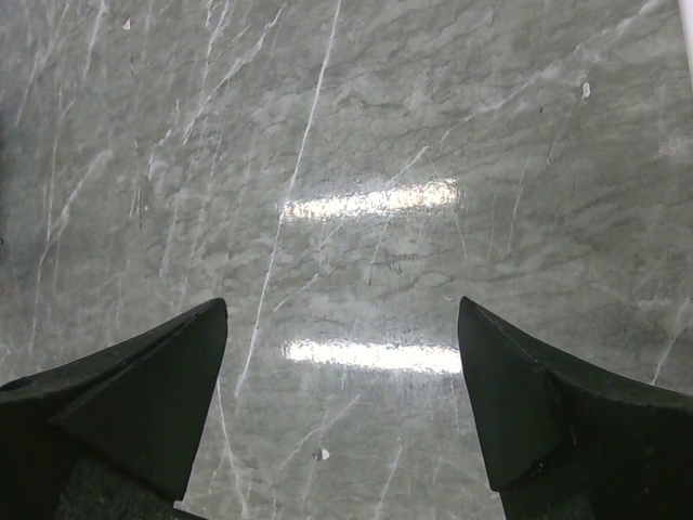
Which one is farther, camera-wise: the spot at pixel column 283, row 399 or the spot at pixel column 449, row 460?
the spot at pixel column 283, row 399
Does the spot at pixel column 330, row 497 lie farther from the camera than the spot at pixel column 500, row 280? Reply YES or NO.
YES
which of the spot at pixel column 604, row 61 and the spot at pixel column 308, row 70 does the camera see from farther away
the spot at pixel column 308, row 70
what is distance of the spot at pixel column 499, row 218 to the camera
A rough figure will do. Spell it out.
twenty-three centimetres
